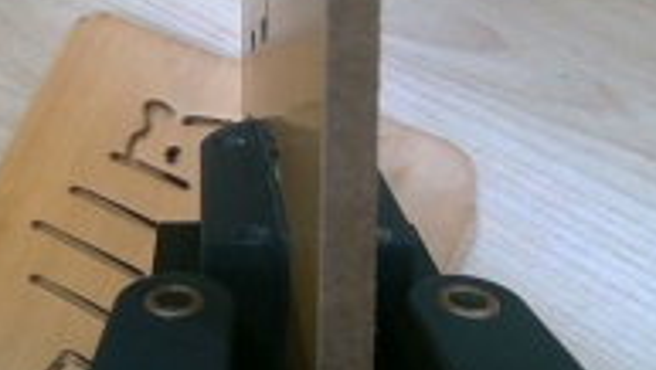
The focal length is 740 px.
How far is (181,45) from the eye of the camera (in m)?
0.230

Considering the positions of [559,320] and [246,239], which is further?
[559,320]

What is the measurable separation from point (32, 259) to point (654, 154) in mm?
183

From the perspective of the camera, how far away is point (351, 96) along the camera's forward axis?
6.4 cm

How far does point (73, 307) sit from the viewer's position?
215 millimetres

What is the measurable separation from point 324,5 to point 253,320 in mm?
35

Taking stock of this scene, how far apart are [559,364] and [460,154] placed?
150 mm

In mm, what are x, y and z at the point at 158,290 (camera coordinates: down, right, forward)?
(11, -18, 75)

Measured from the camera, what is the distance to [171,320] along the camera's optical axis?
0.231 ft

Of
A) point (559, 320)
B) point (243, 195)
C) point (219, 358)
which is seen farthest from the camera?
point (559, 320)

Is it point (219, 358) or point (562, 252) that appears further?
point (562, 252)

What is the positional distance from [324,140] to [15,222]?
0.611 feet

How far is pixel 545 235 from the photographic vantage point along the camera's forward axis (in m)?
0.217

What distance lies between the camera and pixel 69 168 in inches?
8.86

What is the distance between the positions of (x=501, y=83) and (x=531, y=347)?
0.166 m

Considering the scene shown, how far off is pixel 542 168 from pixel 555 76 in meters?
0.028

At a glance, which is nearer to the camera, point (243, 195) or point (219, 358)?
point (219, 358)

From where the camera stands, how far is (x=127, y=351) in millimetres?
66

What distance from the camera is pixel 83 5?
0.247 m

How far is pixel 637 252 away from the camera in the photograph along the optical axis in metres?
0.214

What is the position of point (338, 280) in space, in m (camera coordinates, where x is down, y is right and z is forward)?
(0.008, 0.001, 0.066)

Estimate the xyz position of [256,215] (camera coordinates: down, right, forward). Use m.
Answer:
(0.004, -0.009, 0.086)

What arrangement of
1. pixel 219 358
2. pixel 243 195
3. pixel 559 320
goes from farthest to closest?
pixel 559 320, pixel 243 195, pixel 219 358
